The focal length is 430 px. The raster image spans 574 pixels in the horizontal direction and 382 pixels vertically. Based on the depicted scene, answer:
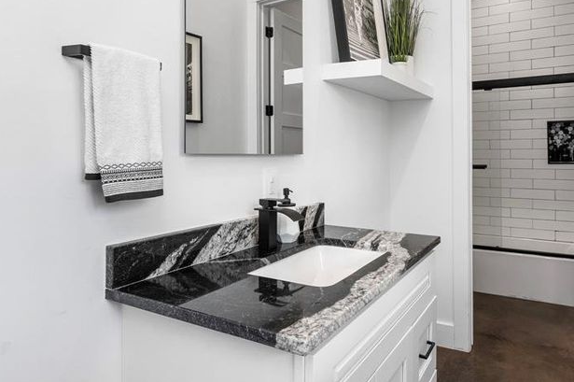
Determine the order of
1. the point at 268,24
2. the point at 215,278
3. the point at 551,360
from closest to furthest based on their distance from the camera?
1. the point at 215,278
2. the point at 268,24
3. the point at 551,360

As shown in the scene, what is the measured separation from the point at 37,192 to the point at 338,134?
1.39 metres

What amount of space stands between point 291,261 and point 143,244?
1.60 feet

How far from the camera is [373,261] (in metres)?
1.32

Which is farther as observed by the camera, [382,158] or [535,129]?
[535,129]

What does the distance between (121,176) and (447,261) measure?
204 centimetres

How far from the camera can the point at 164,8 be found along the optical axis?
123cm

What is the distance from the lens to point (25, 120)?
0.96 m

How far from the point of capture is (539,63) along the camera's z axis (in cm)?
345

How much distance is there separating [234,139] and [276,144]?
23 cm

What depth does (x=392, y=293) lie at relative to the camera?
122 centimetres

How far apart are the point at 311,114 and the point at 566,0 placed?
293 centimetres

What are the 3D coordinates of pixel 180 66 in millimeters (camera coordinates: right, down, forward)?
(-310, -369, 1293)

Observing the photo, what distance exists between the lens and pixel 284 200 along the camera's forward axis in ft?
5.04

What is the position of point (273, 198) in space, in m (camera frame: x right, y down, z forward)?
(-0.05, 0.03, 1.65)

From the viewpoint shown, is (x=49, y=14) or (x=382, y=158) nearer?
(x=49, y=14)

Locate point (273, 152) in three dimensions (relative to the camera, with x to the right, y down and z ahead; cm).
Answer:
(-5, -15, 167)

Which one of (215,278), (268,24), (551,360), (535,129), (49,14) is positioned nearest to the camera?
(49,14)

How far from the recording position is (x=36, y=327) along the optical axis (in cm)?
103

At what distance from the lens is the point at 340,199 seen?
2142 mm

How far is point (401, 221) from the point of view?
8.85 ft

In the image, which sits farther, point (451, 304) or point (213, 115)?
point (451, 304)

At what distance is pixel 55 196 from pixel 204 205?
459 millimetres
